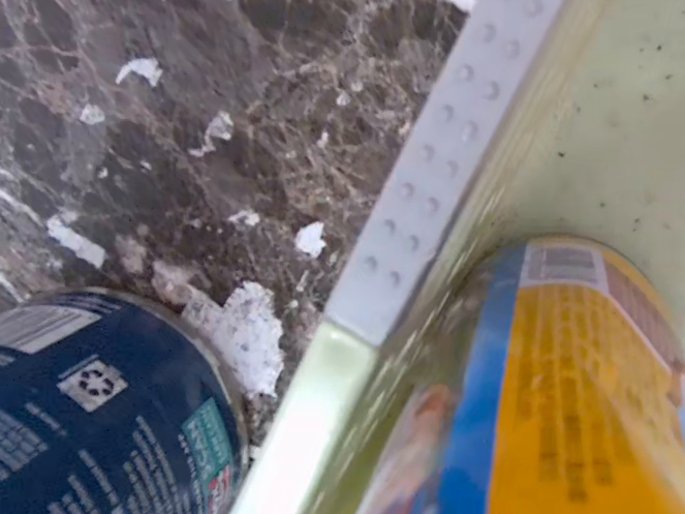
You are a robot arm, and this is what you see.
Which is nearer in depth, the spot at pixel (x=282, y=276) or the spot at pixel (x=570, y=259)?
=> the spot at pixel (x=570, y=259)
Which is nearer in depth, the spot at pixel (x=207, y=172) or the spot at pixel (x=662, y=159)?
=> the spot at pixel (x=662, y=159)
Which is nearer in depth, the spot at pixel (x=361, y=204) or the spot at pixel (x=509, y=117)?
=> the spot at pixel (x=509, y=117)
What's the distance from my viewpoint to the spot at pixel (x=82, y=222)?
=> ~228 millimeters
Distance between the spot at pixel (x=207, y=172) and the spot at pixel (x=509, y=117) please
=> ~125 millimeters
